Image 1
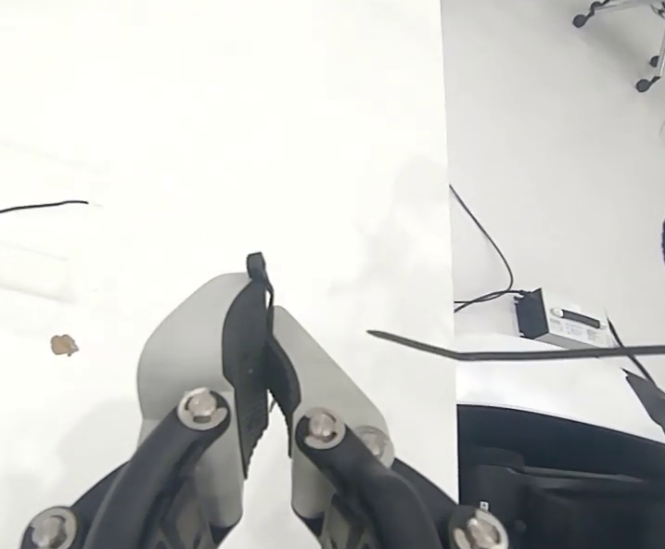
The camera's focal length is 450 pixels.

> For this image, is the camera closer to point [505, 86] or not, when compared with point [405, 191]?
No
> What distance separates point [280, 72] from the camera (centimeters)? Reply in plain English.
That's 37.4 centimetres.
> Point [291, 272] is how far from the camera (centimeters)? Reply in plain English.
Estimated at 29.3 centimetres.
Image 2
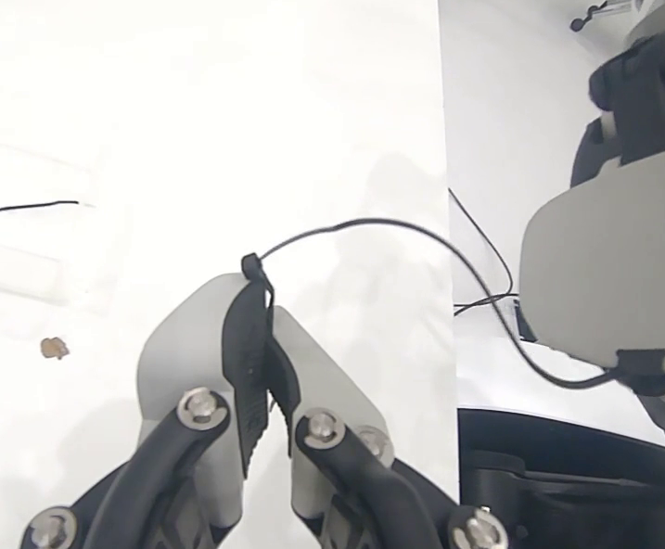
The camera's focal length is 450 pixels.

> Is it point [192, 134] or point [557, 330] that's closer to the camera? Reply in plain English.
Point [557, 330] sits closer.
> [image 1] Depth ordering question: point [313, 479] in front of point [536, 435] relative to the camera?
Yes
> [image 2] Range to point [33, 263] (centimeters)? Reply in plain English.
Depth: 21.5 centimetres.
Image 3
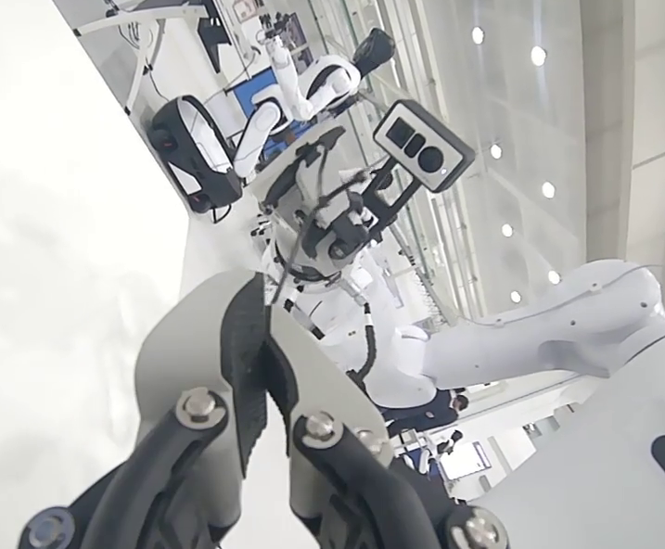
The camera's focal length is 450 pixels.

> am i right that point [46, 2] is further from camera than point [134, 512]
Yes
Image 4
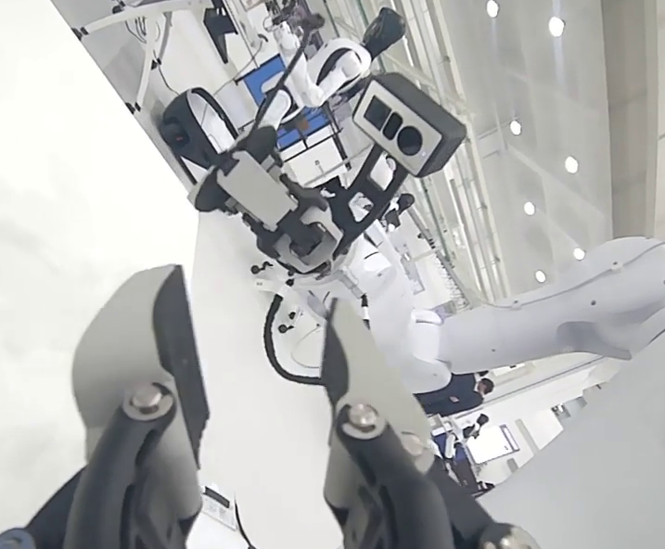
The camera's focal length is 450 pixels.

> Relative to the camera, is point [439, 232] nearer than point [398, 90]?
No
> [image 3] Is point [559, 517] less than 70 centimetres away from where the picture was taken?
Yes
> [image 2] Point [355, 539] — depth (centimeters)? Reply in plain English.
Depth: 7.4 centimetres.
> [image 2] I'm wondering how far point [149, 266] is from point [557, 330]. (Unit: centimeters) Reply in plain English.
20.8 centimetres
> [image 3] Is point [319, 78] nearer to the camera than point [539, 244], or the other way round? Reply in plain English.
Point [319, 78] is closer.
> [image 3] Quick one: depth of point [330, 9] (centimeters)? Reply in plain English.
Estimated at 566.6 centimetres.
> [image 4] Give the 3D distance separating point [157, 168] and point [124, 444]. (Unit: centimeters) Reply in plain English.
64.4 centimetres
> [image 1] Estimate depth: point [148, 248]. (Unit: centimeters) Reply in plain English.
Estimated at 25.4 centimetres.
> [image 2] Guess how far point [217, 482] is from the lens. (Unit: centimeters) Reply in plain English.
It's roughly 8.5 centimetres from the lens.
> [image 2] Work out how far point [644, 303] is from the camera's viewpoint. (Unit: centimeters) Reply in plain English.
It's about 9.6 centimetres away.
